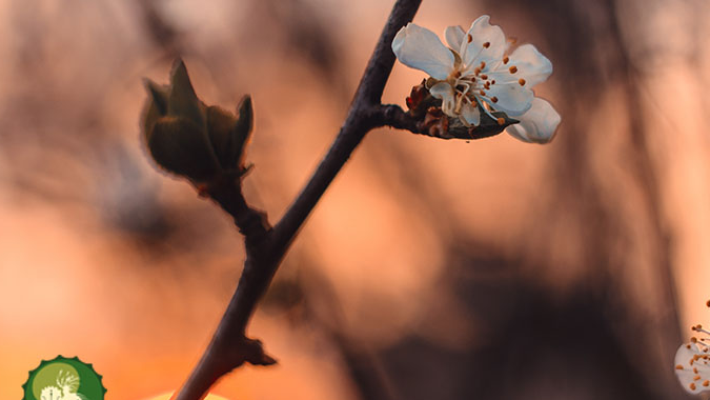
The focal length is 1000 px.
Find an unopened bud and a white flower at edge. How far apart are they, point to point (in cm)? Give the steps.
Unopened bud: pixel (194, 132), depth: about 11.8 cm
White flower at edge: pixel (483, 75), depth: about 14.2 cm
Gap across the image: about 3.8 cm
Depth gap = 14.2 - 11.8 = 2.4 cm
Total distance = sqrt(gap across the image^2 + depth gap^2) = sqrt(3.8^2 + 2.4^2) = 4.5 cm
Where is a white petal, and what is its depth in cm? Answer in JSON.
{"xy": [423, 51], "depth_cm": 13.3}
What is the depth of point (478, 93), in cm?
13.5
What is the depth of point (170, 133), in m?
0.118
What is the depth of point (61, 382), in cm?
16.3
